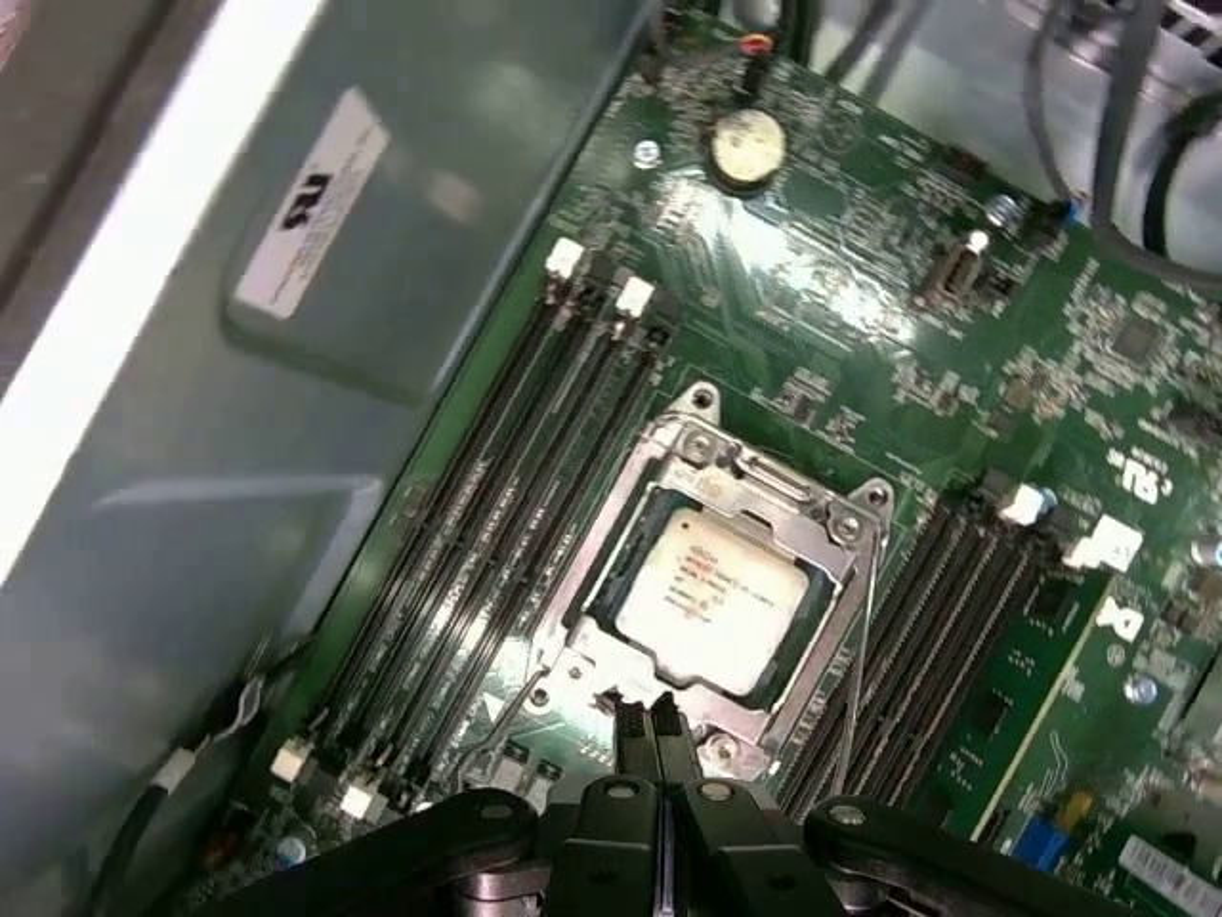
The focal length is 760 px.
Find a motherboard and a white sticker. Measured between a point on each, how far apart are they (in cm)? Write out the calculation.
Motherboard: pixel (812, 444), depth ~ 21.1 cm
White sticker: pixel (319, 199), depth ~ 10.0 cm
Gap across the image ~ 9.9 cm
Depth gap = 21.1 - 10.0 = 11.1 cm
Straight-line distance = sqrt(gap across the image**2 + depth gap**2) = sqrt(9.9**2 + 11.1**2) = 14.9 cm
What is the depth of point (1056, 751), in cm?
21.3
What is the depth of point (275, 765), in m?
0.191
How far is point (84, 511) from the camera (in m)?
0.090
